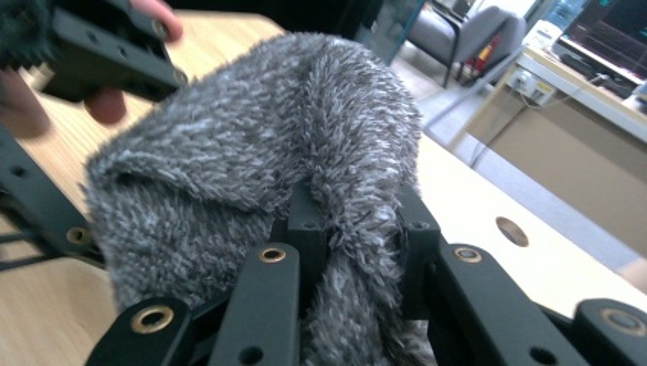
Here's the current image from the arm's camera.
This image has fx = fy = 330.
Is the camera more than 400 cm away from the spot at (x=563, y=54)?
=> No
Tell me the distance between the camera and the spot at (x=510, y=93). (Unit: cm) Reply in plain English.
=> 137.5 cm from the camera.
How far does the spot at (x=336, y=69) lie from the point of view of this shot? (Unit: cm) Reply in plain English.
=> 10.5 cm from the camera.
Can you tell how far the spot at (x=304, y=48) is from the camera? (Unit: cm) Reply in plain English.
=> 11.1 cm from the camera.
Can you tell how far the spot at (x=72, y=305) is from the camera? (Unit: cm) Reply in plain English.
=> Approximately 17.7 cm.
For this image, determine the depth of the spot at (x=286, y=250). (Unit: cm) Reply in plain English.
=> Approximately 7.3 cm.
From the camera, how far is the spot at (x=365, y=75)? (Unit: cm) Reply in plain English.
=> Somewhere near 10.4 cm.
